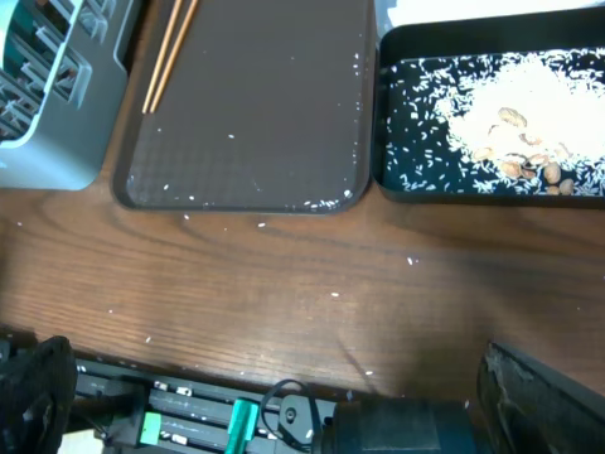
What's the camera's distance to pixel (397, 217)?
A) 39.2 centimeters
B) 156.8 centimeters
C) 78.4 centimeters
A) 39.2 centimeters
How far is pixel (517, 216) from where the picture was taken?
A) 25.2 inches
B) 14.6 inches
B) 14.6 inches
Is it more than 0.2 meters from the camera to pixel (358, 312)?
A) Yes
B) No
A) Yes
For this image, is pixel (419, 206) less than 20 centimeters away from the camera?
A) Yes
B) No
B) No
